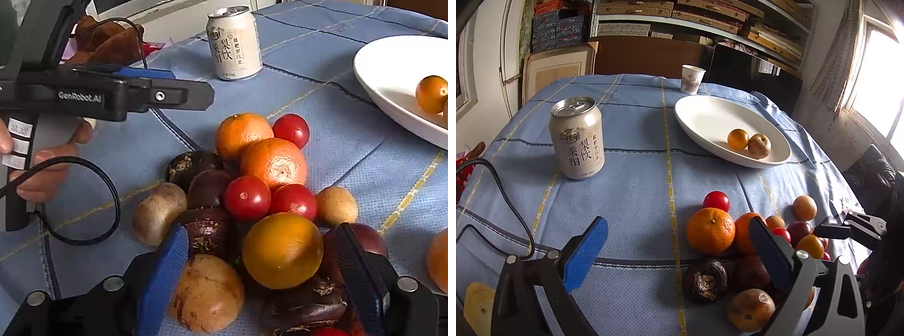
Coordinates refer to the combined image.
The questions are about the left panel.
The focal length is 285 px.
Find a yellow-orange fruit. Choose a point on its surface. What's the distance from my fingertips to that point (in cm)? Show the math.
Where the fingertips would meet: at (264, 234), depth ≈ 12.9 cm
Yellow-orange fruit: at (282, 251), depth ≈ 11.7 cm
Ahead = object depth - fingertip depth = 11.7 - 12.9 = -1.2 cm
Right of the fingertips ≈ 0.7 cm
Down from the fingertips ≈ 0.4 cm
Distance = √(ahead² + right² + down²) = √((-1.2)² + 0.7² + 0.4²) = 1.4 cm
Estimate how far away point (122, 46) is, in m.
0.705
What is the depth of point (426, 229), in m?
0.165
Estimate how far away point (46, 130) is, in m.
0.142
